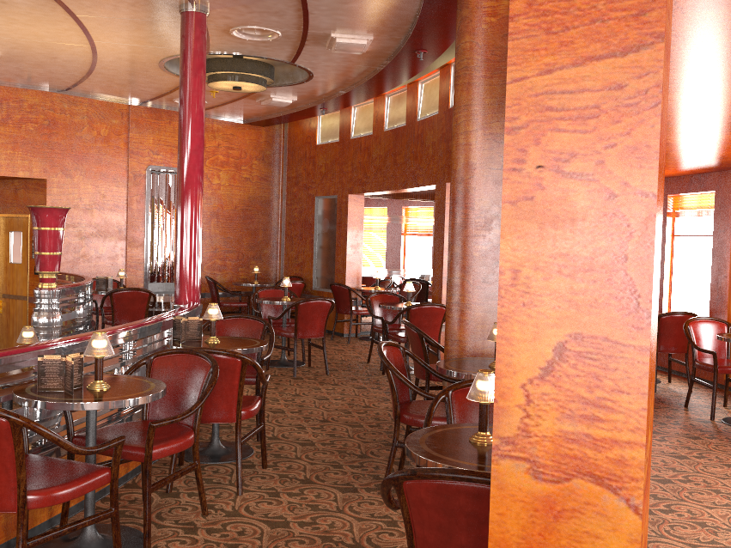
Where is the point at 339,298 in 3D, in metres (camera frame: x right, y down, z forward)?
(-0.35, 0.33, 10.39)

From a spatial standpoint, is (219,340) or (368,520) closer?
(368,520)

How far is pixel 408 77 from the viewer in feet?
26.6

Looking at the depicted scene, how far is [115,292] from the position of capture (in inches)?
323

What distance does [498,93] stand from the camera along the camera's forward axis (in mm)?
4884

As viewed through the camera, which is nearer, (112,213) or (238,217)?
(112,213)

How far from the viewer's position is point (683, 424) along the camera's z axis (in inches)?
242

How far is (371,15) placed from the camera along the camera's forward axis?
20.0ft

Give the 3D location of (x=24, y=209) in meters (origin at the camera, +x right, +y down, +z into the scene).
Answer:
(-4.45, -0.85, 9.98)

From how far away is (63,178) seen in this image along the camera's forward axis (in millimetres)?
9898

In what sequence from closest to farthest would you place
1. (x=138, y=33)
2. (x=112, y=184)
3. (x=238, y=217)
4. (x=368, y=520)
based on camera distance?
(x=368, y=520) < (x=138, y=33) < (x=112, y=184) < (x=238, y=217)

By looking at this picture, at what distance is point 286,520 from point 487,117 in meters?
2.75

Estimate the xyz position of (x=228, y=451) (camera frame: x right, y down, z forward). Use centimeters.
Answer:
(-89, 115, 494)

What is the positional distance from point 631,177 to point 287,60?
6862 mm

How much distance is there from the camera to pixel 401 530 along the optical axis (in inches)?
147

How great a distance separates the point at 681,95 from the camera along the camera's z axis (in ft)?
13.4

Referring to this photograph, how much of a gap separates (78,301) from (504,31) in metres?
5.18

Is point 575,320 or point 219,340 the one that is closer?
point 575,320

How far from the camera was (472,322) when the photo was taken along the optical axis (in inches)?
195

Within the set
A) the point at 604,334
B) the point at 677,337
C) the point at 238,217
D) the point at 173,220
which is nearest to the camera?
the point at 604,334

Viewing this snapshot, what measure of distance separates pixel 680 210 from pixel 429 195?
13.4ft

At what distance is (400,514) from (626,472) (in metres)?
2.80

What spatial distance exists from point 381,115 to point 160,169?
3.25 m
